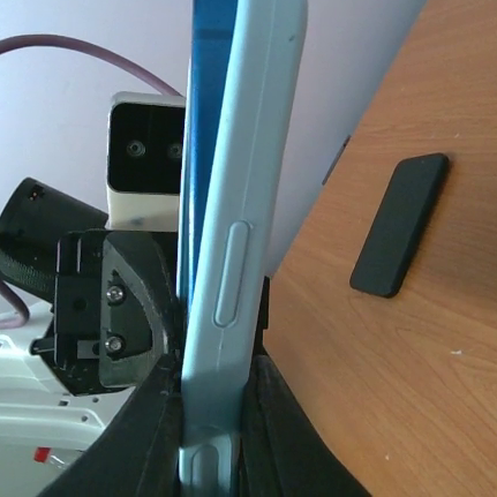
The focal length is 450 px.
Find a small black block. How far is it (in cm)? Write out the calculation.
Pixel: (400, 225)
Edge pixels: (371, 294), (428, 154)
Apparent span = sqrt((428 - 371)**2 + (294 - 154)**2) = 151 px
Real span ~ 14.7 cm
Distance = focal length * real span / apparent span = 450 * 14.7 / 151 = 43.8 cm
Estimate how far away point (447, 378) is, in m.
0.314
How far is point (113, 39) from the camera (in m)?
0.633
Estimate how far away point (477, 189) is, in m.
0.370
